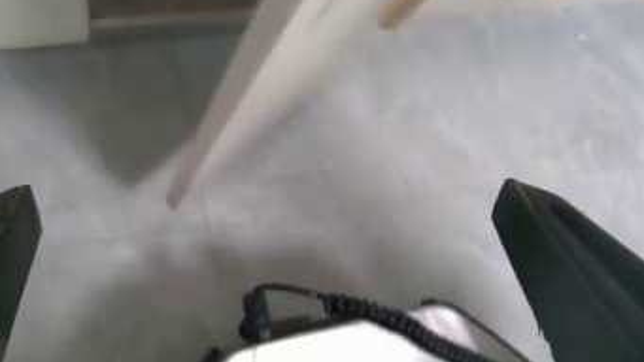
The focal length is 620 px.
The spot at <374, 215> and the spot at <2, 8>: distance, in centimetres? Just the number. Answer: 53.9
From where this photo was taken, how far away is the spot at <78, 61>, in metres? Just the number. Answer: 0.783
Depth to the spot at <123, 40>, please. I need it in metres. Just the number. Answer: 0.805
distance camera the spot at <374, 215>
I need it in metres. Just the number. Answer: 0.884
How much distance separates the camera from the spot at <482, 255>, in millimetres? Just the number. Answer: 933
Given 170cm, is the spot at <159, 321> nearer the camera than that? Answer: Yes.
